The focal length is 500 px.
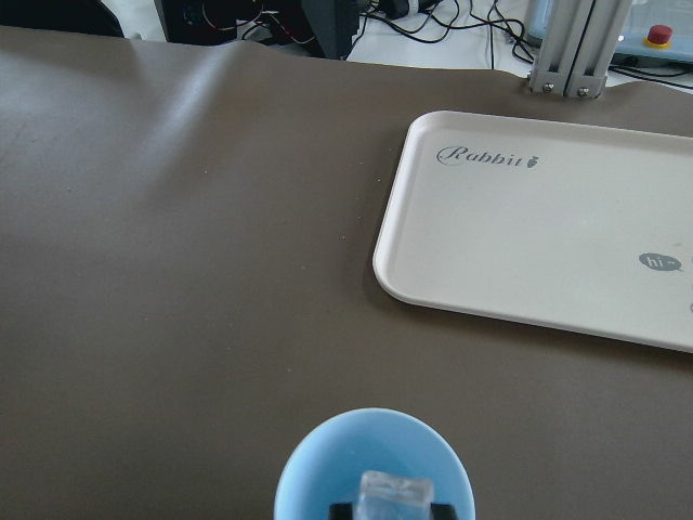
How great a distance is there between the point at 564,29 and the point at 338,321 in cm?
34.2

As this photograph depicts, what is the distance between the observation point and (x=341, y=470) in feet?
0.77

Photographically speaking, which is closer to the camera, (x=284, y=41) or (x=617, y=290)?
(x=617, y=290)

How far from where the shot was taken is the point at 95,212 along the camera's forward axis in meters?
0.42

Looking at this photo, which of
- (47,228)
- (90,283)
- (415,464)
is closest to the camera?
(415,464)

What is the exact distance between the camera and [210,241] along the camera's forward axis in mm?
393

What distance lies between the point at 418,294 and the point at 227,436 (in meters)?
0.15

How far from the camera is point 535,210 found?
1.316 ft

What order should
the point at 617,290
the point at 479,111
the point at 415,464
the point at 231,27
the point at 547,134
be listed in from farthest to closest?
1. the point at 231,27
2. the point at 479,111
3. the point at 547,134
4. the point at 617,290
5. the point at 415,464

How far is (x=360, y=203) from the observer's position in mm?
415

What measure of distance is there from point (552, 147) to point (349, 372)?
0.28 m

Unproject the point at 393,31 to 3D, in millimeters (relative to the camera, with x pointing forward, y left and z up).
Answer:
(821, -75, 371)

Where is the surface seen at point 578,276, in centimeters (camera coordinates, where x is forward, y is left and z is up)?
(35.8, -16.5, -1.3)

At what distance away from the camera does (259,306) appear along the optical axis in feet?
1.16

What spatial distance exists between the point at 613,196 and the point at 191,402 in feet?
1.17

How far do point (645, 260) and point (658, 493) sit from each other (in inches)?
6.58

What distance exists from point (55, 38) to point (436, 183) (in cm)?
52.6

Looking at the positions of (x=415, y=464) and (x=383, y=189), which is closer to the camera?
(x=415, y=464)

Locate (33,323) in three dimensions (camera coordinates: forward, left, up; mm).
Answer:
(350, 221, -46)

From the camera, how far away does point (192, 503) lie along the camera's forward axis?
0.27 metres

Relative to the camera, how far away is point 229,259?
0.38 meters

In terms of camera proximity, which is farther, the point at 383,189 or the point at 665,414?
the point at 383,189

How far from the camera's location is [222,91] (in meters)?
0.53
